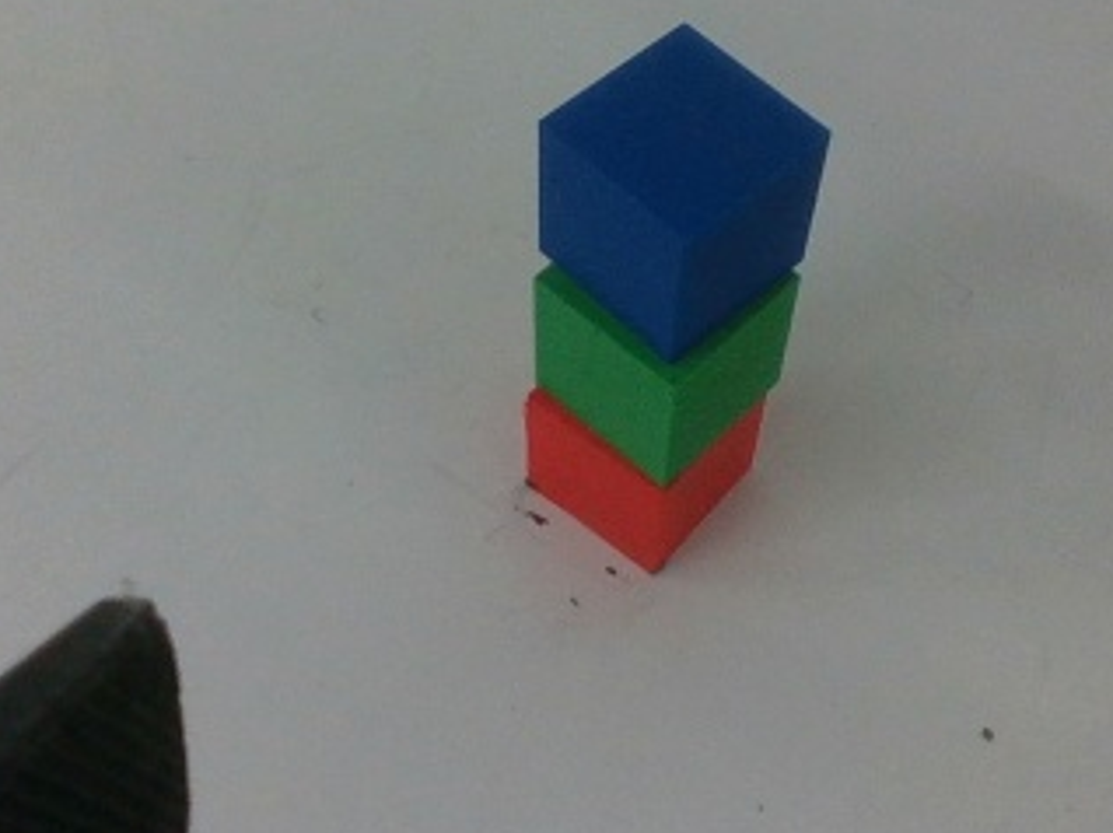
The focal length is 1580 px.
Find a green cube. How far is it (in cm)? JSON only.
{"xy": [659, 407], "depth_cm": 39.5}
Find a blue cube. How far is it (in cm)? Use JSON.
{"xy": [684, 152], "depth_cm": 36.3}
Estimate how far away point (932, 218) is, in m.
0.560
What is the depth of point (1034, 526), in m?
0.486
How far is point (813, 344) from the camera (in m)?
0.523
